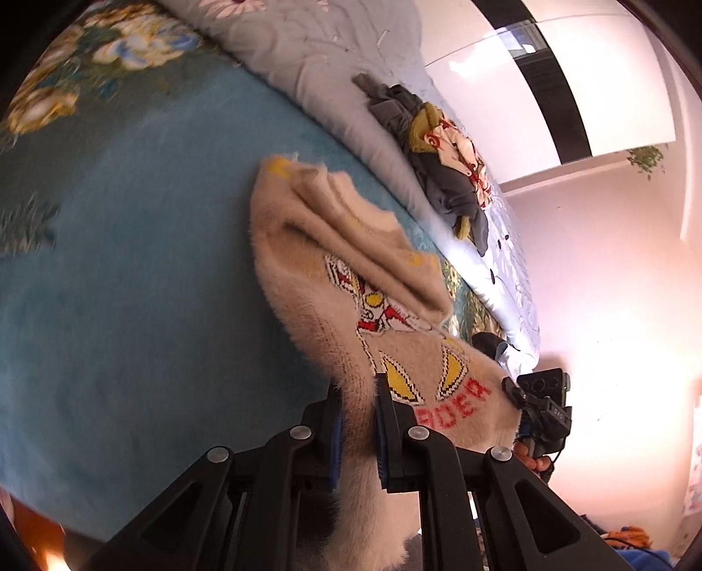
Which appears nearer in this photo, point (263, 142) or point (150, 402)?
point (150, 402)

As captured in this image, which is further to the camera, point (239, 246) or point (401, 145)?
point (401, 145)

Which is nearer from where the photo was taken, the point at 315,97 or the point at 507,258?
the point at 315,97

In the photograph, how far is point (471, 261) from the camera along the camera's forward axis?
64.8 cm

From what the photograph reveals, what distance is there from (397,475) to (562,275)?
278.6 centimetres

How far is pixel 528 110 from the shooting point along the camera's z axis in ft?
3.578

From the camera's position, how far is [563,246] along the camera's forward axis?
2106 millimetres

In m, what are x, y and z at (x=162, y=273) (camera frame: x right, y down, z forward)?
(-0.174, -0.032, 0.197)

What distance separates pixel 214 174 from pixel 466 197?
47.7 cm

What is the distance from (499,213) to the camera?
4.060 feet

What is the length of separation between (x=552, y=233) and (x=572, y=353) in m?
1.360

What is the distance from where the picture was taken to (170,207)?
8.14 inches

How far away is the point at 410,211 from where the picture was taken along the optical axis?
526mm

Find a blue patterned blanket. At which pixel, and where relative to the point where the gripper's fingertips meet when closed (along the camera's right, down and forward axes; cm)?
[131,272], offset (-19.5, -6.6, 4.4)

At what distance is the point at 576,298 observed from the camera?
182.3 cm

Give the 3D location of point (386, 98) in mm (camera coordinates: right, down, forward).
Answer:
(66, -448, 443)

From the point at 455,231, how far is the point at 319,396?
1.583ft

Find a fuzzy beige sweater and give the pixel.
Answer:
[316, 281]

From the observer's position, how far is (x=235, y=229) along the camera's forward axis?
260 millimetres

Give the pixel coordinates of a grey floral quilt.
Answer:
(333, 57)
